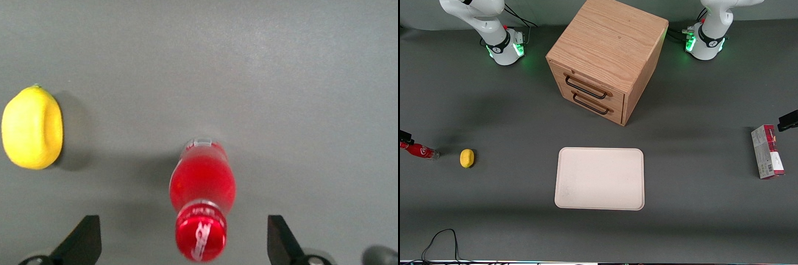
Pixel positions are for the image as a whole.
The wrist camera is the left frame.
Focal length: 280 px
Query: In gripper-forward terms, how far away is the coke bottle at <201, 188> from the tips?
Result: 1.7 cm.
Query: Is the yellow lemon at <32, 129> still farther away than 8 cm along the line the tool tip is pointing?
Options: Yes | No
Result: Yes
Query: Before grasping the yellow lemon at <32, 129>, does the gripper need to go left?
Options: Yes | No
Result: Yes
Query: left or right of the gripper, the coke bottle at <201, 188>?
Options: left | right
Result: right
